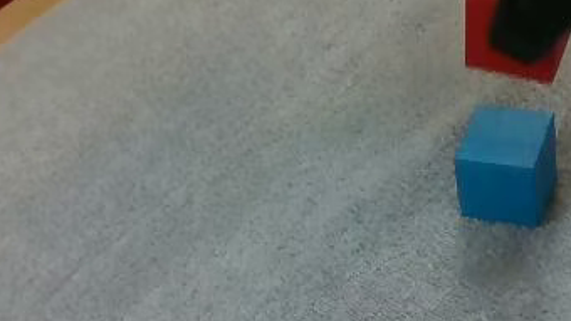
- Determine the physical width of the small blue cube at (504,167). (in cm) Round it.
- Close to 5 cm.
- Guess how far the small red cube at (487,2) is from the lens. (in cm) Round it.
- About 40 cm from the camera.
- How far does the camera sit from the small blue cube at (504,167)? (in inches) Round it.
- About 18 in.
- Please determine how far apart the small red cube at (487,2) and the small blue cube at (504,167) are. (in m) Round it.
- approx 0.09 m
